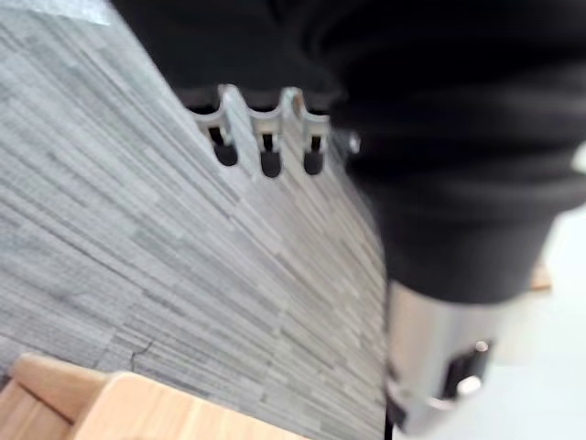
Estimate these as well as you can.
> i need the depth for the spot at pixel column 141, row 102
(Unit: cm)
70.4
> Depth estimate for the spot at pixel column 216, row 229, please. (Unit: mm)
812
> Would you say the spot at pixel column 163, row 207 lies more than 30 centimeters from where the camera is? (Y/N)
Y.
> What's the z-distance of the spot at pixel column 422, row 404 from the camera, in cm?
10.4
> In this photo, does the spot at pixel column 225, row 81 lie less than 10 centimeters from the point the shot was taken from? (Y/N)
Y.
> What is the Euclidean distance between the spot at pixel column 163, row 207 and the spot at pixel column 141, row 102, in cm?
27.5
